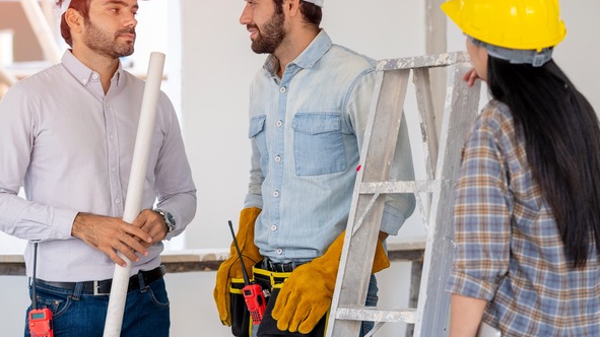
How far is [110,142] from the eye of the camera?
7.35 feet

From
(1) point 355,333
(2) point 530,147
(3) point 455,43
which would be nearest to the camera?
(2) point 530,147

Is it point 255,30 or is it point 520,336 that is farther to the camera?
point 255,30

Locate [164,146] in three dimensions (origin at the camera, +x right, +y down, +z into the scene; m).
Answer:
(-0.40, -0.06, 2.46)

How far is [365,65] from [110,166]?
732mm

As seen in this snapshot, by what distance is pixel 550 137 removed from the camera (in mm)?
1522

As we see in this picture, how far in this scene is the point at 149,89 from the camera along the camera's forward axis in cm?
205

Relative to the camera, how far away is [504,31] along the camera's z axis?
62.9 inches

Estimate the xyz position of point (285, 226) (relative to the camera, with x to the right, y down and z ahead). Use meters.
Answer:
(-0.04, 0.15, 2.22)

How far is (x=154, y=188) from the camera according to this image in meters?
2.51

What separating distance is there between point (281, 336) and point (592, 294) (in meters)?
0.79

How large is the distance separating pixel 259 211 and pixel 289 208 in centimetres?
30

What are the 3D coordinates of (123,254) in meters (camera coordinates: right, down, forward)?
(-0.44, 0.21, 2.08)

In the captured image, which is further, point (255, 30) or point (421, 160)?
point (421, 160)

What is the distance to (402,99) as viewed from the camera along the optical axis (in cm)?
205

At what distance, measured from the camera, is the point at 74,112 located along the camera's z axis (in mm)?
2204

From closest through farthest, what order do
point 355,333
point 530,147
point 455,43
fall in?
point 530,147 → point 355,333 → point 455,43

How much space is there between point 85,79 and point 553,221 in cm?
131

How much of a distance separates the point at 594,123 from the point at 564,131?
0.08 m

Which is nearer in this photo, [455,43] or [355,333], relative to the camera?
[355,333]

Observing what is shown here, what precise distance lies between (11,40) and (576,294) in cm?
1204

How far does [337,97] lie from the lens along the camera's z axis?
2.19 metres

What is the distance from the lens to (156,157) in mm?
2413
